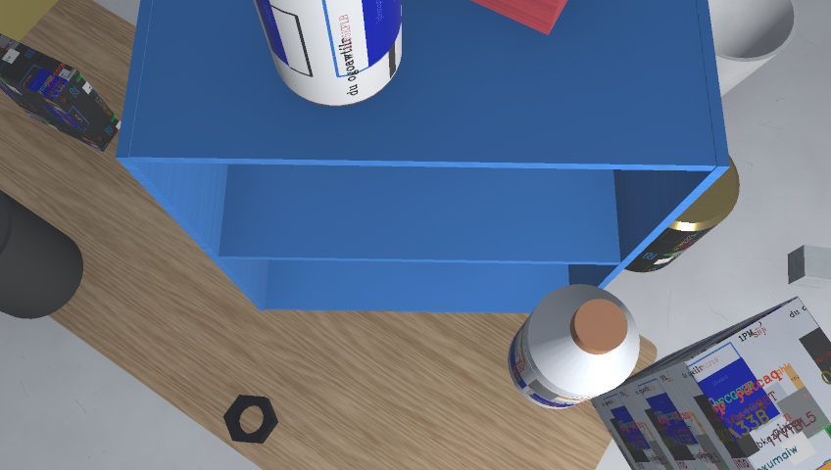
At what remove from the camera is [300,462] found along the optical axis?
0.519m

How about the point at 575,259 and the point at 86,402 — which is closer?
the point at 575,259

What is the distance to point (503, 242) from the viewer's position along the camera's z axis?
1.382 ft

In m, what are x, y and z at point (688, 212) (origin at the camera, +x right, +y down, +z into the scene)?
(0.176, -0.014, 0.465)

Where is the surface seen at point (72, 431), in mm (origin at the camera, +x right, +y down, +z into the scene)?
(-252, 144, 527)

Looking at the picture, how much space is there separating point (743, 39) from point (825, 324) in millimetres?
237

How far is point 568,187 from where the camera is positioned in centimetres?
43.2

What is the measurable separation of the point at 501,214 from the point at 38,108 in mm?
379

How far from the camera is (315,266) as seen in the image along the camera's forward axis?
0.560m

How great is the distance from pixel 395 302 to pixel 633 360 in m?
0.188

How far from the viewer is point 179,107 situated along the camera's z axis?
11.54 inches

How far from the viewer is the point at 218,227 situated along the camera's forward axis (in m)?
0.416

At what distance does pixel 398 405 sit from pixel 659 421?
0.192 meters

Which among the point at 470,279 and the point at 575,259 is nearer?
the point at 575,259

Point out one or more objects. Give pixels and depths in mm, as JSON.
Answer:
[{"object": "cube", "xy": [809, 266], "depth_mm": 542}, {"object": "box", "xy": [55, 94], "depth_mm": 514}]

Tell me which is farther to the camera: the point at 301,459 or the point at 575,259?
the point at 301,459

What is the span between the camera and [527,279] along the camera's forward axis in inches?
21.95

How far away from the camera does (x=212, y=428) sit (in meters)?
0.527
